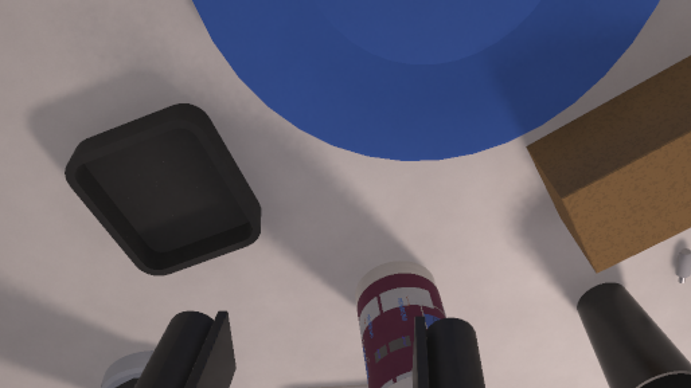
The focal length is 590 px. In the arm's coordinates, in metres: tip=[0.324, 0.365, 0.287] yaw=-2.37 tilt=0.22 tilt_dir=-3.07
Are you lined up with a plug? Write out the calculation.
Plug: pixel (684, 265)
Where the gripper would land: (297, 27)
Gap right in the image ≈ 0.307 m
Gap up in the image ≈ -0.208 m
Image right, in the arm's axes = (cos(yaw), sin(yaw)) = (cos(-2.37), sin(-2.37)) = (-0.717, -0.697)
Image up, in the arm's axes = (-sin(yaw), cos(yaw)) = (0.697, -0.717)
Move = gap right × image right + gap up × image up = 0.307 × (-0.717, -0.697) + (-0.208) × (0.697, -0.717) = (-0.365, -0.065) m
Target = tip + move = (0.324, 0.365) + (-0.365, -0.065) = (-0.041, 0.300) m
Distance to move = √((-0.365)² + (-0.065)²) = 0.371 m
Lined up (within 0.02 m)? 0.371 ≥ 0.02, so no
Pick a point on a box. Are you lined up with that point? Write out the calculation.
Box: pixel (683, 142)
Where the gripper would land: (297, 27)
Gap right in the image ≈ 0.221 m
Gap up in the image ≈ -0.057 m
Image right, in the arm's axes = (cos(yaw), sin(yaw)) = (cos(-2.37), sin(-2.37)) = (-0.717, -0.697)
Image up, in the arm's axes = (-sin(yaw), cos(yaw)) = (0.697, -0.717)
Move = gap right × image right + gap up × image up = 0.221 × (-0.717, -0.697) + (-0.057) × (0.697, -0.717) = (-0.198, -0.113) m
Target = tip + move = (0.324, 0.365) + (-0.198, -0.113) = (0.126, 0.252) m
Distance to move = √((-0.198)² + (-0.113)²) = 0.228 m
Lined up (within 0.02 m)? 0.228 ≥ 0.02, so no
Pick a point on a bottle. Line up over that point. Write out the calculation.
Bottle: pixel (391, 349)
Where the gripper would land: (297, 27)
Gap right in the image ≈ 0.046 m
Gap up in the image ≈ -0.191 m
Image right, in the arm's axes = (cos(yaw), sin(yaw)) = (cos(-2.37), sin(-2.37)) = (-0.717, -0.697)
Image up, in the arm's axes = (-sin(yaw), cos(yaw)) = (0.697, -0.717)
Move = gap right × image right + gap up × image up = 0.046 × (-0.717, -0.697) + (-0.191) × (0.697, -0.717) = (-0.166, 0.105) m
Target = tip + move = (0.324, 0.365) + (-0.166, 0.105) = (0.158, 0.470) m
Distance to move = √((-0.166)² + 0.105²) = 0.196 m
Lined up before the move (within 0.02 m)? 0.196 ≥ 0.02, so no
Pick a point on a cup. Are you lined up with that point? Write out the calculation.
Cup: pixel (637, 357)
Where the gripper would land: (297, 27)
Gap right in the image ≈ 0.233 m
Gap up in the image ≈ -0.228 m
Image right, in the arm's axes = (cos(yaw), sin(yaw)) = (cos(-2.37), sin(-2.37)) = (-0.717, -0.697)
Image up, in the arm's axes = (-sin(yaw), cos(yaw)) = (0.697, -0.717)
Move = gap right × image right + gap up × image up = 0.233 × (-0.717, -0.697) + (-0.228) × (0.697, -0.717) = (-0.326, 0.001) m
Target = tip + move = (0.324, 0.365) + (-0.326, 0.001) = (-0.002, 0.366) m
Distance to move = √((-0.326)² + 0.001²) = 0.326 m
Lined up (within 0.02 m)? 0.326 ≥ 0.02, so no
